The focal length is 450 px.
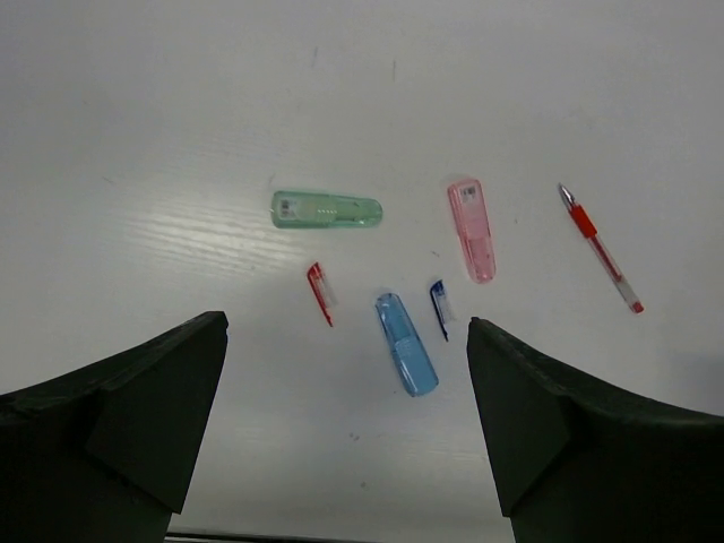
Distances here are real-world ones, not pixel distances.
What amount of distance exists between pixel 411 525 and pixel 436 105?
343mm

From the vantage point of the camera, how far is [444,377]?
36.4cm

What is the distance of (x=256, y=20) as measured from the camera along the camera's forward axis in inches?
13.16

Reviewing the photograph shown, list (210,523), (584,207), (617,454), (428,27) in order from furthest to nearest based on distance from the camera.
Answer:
1. (584,207)
2. (428,27)
3. (210,523)
4. (617,454)

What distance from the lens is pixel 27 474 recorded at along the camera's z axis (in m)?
0.063

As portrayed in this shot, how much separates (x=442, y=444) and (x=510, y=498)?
27.5 cm

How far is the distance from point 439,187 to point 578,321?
6.73 inches

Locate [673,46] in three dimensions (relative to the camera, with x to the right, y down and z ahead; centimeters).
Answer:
(28.5, -20.9, 40.3)

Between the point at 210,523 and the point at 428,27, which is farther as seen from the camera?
the point at 428,27

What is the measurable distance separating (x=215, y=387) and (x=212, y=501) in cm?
24.0

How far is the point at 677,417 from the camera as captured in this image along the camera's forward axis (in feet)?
0.215

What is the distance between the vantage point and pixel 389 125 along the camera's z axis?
0.354 m

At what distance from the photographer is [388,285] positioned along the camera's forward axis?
355 millimetres

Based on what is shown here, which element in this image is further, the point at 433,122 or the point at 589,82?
the point at 589,82

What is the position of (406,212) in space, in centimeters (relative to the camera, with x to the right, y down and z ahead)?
(3.6, -5.1, 35.7)

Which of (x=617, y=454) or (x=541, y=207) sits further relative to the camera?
(x=541, y=207)

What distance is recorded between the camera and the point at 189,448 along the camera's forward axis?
4.72 inches

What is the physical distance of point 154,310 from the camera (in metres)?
0.322

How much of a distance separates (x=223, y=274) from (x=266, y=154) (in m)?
0.096

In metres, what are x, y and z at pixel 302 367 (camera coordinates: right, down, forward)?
(-0.046, 0.070, 0.343)

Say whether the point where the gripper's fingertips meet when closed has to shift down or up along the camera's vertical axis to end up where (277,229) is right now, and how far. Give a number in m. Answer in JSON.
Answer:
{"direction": "up", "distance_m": 0.052}

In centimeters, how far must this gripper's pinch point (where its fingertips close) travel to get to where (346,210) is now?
19.9

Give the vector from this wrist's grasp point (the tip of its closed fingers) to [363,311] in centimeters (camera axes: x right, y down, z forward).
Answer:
(0.7, 1.2, 20.1)

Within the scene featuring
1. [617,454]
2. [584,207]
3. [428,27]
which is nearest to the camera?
[617,454]

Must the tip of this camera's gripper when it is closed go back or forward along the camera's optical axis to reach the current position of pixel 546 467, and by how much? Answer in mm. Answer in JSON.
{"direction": "back", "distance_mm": 64}

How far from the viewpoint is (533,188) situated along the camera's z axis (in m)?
0.377

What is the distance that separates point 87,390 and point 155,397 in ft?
0.068
